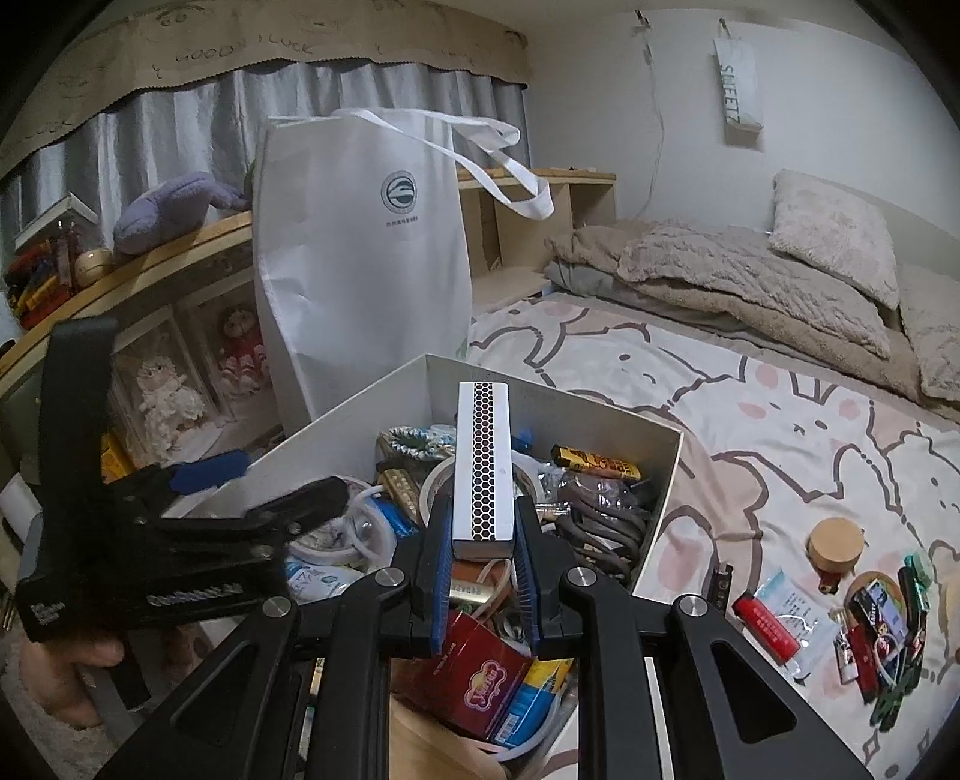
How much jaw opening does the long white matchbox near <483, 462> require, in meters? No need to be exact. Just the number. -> 0.02
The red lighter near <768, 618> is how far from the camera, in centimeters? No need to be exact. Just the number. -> 20
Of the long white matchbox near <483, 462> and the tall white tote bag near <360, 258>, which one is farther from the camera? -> tall white tote bag
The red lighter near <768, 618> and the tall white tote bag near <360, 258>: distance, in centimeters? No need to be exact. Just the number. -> 48
